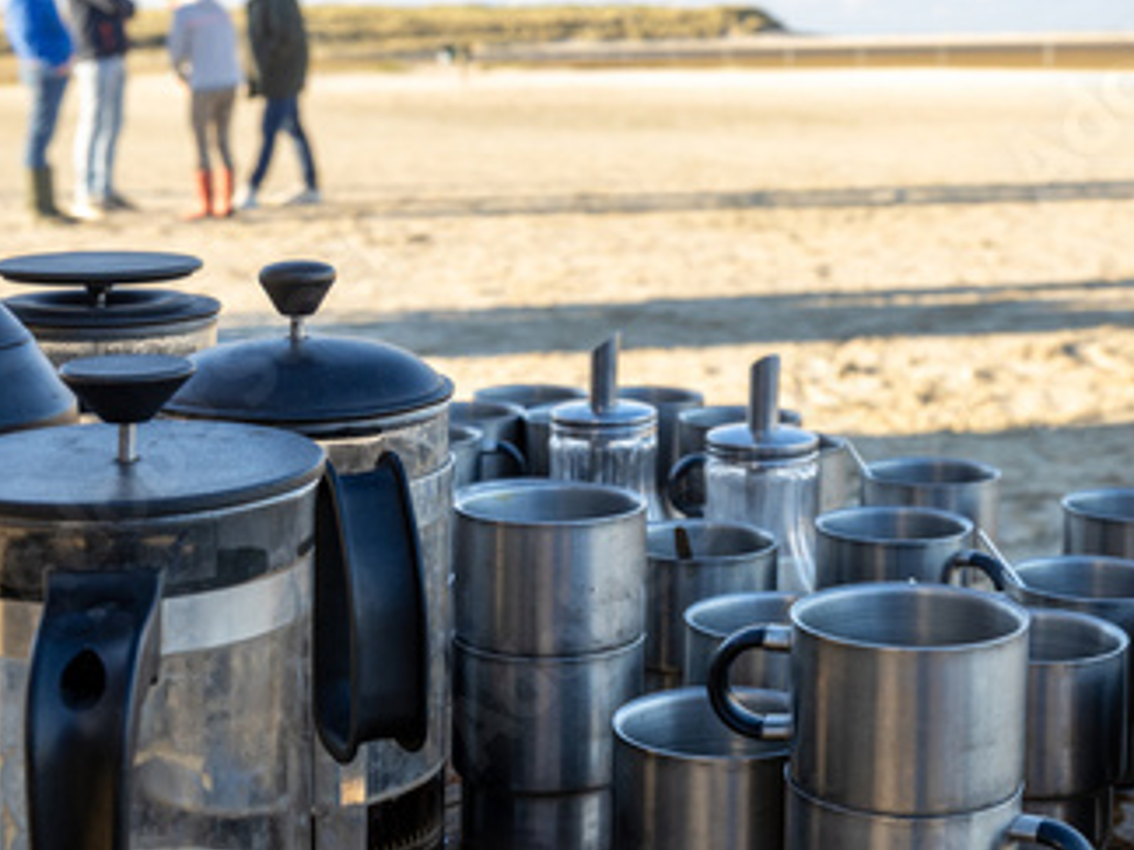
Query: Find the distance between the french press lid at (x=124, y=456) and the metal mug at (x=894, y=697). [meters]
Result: ~0.256 m.
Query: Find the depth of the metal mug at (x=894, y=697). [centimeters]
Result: ~96.8 cm.
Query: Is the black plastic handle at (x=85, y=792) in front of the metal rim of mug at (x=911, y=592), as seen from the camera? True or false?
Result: True.
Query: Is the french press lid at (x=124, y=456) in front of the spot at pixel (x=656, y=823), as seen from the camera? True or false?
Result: True.
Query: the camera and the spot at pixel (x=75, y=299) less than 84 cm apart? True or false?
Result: False.
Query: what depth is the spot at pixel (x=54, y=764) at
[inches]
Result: ~31.9 in.
